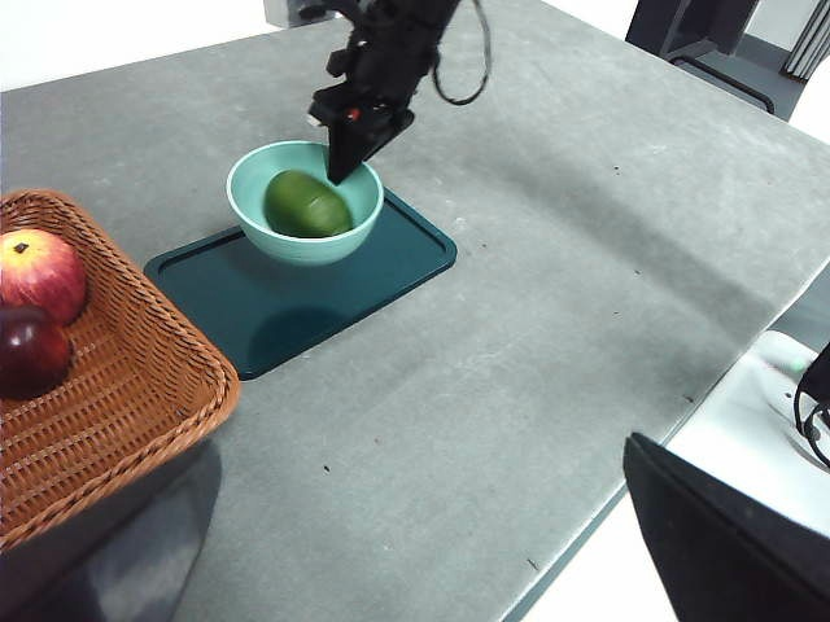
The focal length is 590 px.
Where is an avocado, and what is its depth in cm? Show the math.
Position in the image: (306, 204)
Opposite edges: (263, 204), (346, 204)
Span in pixels = 346 - 263 = 83 px
True span ≈ 7.2 cm
Depth = focal length · true span / span in pixels = 590 · 7.2 / 83 = 51.2 cm
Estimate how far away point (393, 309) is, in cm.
54.7
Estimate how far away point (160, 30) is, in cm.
78.0
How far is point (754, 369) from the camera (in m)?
0.563
